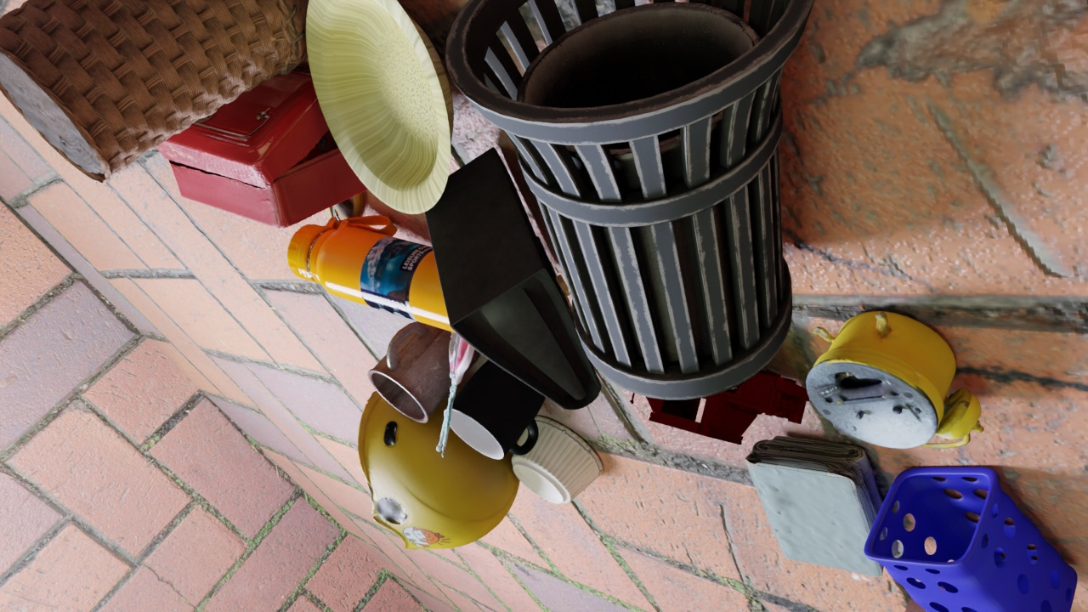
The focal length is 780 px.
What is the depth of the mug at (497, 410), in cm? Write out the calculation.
Opposite edges: (517, 378), (470, 447)
Real size parallel to the image plane ≈ 9.5 cm
Size in pixels = √((517 - 470)² + (447 - 378)²) = 83 px
Distance = focal length × real size / size in pixels = 780 × 9.5 / 83 = 89.3 cm
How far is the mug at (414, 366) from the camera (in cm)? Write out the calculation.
Opposite edges: (415, 322), (415, 421)
Real size parallel to the image plane ≈ 11.7 cm
Size in pixels = 421 - 322 = 99 px
Distance = focal length × real size / size in pixels = 780 × 11.7 / 99 = 92.2 cm
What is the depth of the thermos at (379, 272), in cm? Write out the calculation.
Opposite edges: (287, 250), (444, 299)
Real size parallel to the image plane ≈ 16.8 cm
Size in pixels = √((444 - 287)² + (299 - 250)²) = 164 px
Distance = focal length × real size / size in pixels = 780 × 16.8 / 164 = 79.9 cm
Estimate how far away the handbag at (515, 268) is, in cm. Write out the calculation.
Opposite edges: (458, 168), (566, 409)
Real size parallel to the image plane ≈ 20.9 cm
Size in pixels = √((566 - 458)² + (409 - 168)²) = 264 px
Distance = focal length × real size / size in pixels = 780 × 20.9 / 264 = 61.7 cm
